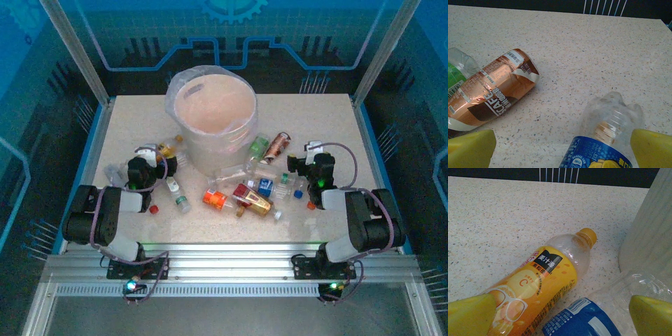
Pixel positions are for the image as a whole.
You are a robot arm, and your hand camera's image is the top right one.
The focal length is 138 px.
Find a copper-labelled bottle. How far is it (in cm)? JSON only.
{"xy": [493, 91], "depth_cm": 15.4}
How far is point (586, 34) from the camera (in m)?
0.329
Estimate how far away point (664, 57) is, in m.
0.286
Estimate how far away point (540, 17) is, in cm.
37.7
